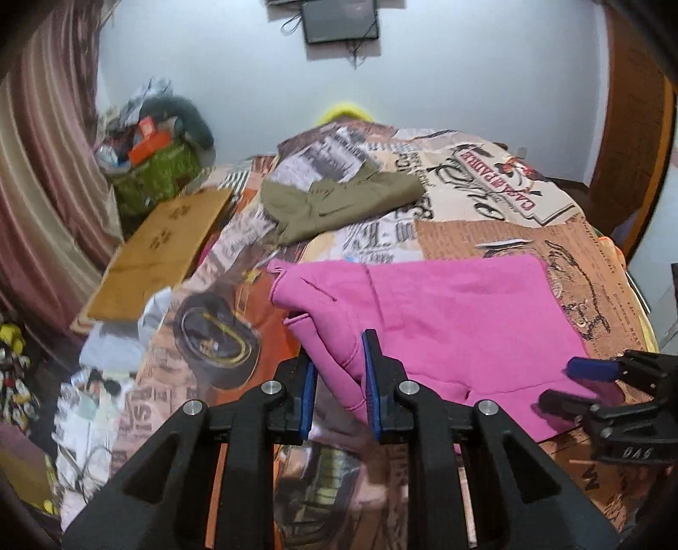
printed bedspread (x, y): (487, 236)
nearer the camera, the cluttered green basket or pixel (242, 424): Pixel (242, 424)
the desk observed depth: No desk visible
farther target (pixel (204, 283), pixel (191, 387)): Pixel (204, 283)
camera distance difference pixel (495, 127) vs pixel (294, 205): 31.6 in
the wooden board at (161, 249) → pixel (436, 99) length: 62.6 in
